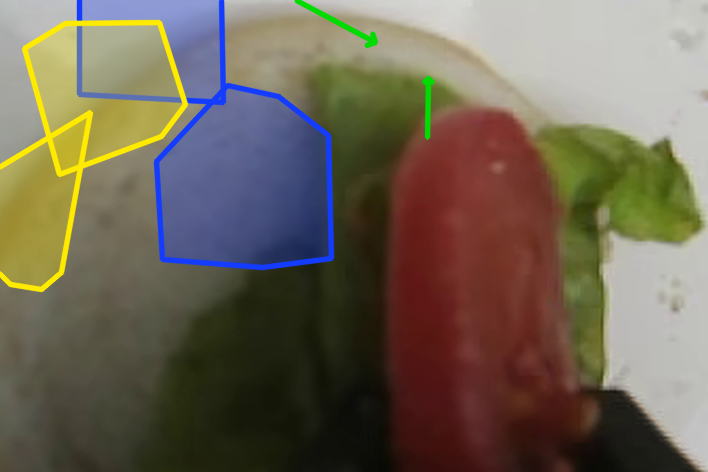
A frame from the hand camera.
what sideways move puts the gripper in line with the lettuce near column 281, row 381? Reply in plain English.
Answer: The left-right offset of the lettuce near column 281, row 381 with respect to the end effector is 2.7 centimetres to the left.
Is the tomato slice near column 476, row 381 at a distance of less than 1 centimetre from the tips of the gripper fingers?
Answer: No.
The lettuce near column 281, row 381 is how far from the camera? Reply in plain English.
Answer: Along the camera's viewing axis, the lettuce near column 281, row 381 is 13.5 centimetres out.
